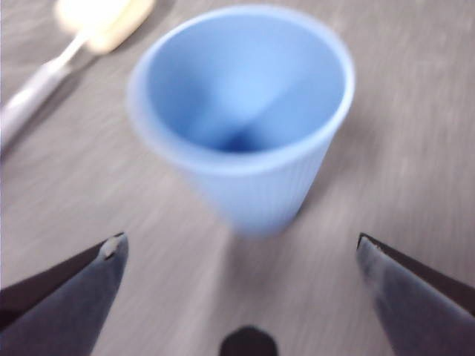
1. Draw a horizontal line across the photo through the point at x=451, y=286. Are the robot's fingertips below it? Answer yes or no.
no
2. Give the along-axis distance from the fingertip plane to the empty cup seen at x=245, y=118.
0.064 m
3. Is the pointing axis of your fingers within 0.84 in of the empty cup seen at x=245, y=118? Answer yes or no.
no
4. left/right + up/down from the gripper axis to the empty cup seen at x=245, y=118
right 0.001 m / up 0.037 m
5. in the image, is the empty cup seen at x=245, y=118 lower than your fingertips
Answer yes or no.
no
